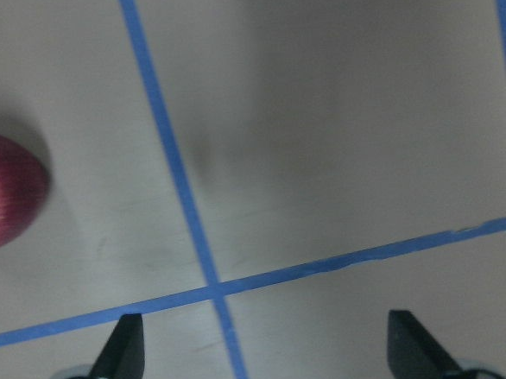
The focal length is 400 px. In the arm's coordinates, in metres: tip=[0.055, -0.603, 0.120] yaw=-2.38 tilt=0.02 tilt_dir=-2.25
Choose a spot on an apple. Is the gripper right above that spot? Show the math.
Apple: at (0, 180)
Where the gripper would land: (247, 238)
Offset right in the picture ~ -0.140 m
Offset up in the picture ~ 0.050 m
Picture right, in the arm's axes = (cos(yaw), sin(yaw)) = (cos(-2.38), sin(-2.38)) = (-0.724, -0.690)
Picture up, in the arm's axes = (-sin(yaw), cos(yaw)) = (0.690, -0.724)
Move = offset right * picture right + offset up * picture up = -0.140 * (-0.724, -0.690) + 0.050 * (0.690, -0.724) = (0.136, 0.060) m
Target = tip + move = (0.055, -0.603) + (0.136, 0.060) = (0.191, -0.543) m
Length of the move = sqrt(0.136**2 + 0.060**2) = 0.149 m
Lined up (within 0.02 m)? 0.149 >= 0.02, so no
